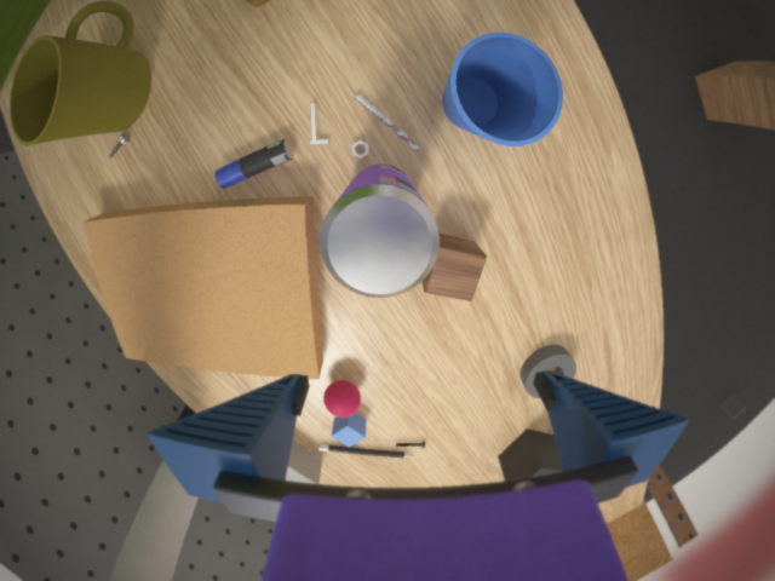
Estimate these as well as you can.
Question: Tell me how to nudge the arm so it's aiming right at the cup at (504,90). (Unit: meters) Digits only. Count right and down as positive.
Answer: [0.072, -0.122]

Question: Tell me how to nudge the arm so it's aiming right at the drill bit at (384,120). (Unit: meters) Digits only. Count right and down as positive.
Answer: [-0.018, -0.094]

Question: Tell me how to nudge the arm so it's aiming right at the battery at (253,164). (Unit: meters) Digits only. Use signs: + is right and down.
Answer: [-0.119, -0.065]

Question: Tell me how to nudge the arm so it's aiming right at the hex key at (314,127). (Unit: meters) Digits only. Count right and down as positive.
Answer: [-0.072, -0.090]

